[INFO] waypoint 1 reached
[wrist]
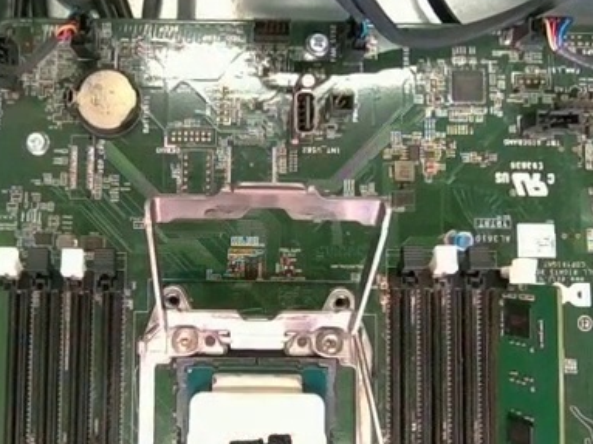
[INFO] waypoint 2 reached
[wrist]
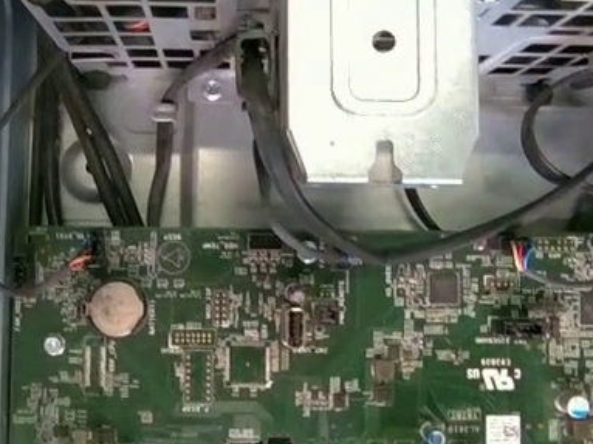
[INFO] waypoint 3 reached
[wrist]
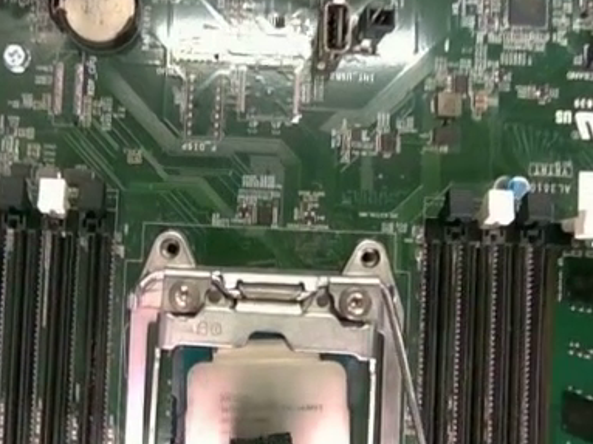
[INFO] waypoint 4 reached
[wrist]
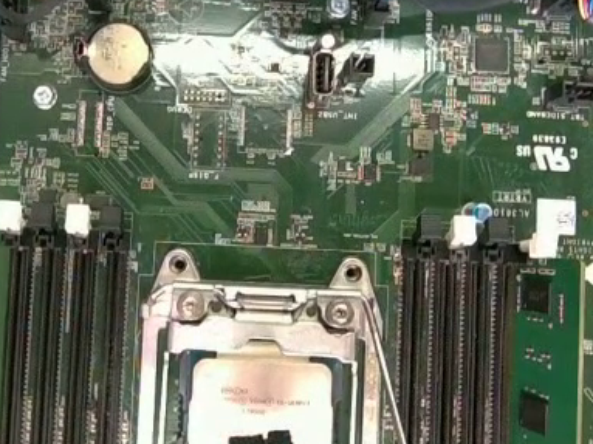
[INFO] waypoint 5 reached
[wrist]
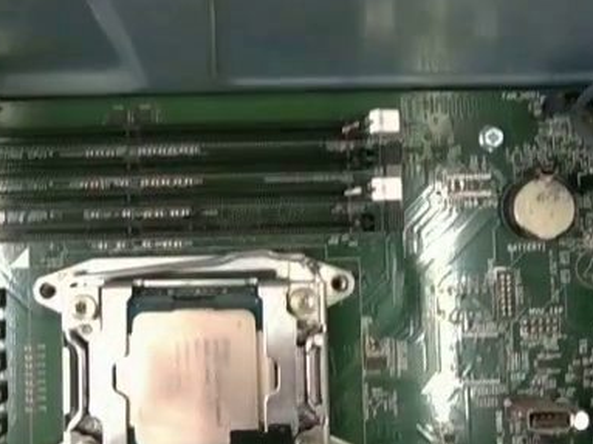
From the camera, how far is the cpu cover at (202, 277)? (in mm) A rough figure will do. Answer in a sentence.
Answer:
The distance from the camera to the cpu cover at (202, 277) is 193 mm.
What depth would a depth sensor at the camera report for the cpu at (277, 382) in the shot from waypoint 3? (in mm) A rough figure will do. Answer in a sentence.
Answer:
The image puts the cpu at (277, 382) in the shot from waypoint 3 at a depth of 164 mm.
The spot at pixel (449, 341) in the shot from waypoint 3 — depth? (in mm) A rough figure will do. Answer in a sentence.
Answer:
The range from the camera to the spot at pixel (449, 341) in the shot from waypoint 3 is 175 mm.
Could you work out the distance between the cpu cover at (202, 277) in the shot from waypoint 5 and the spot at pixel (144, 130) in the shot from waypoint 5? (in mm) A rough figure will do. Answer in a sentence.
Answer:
The 3D distance between the cpu cover at (202, 277) in the shot from waypoint 5 and the spot at pixel (144, 130) in the shot from waypoint 5 comes to 51 mm.
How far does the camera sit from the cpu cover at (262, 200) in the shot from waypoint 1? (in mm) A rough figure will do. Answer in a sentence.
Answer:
The depth of the cpu cover at (262, 200) in the shot from waypoint 1 is 202 mm.
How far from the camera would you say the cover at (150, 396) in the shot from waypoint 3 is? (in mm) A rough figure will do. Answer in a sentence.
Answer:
The cover at (150, 396) in the shot from waypoint 3 has a depth from the camera of 164 mm.
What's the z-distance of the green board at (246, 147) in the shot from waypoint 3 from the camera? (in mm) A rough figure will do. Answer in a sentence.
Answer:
Looking through the camera, the green board at (246, 147) in the shot from waypoint 3 is about 173 mm away.
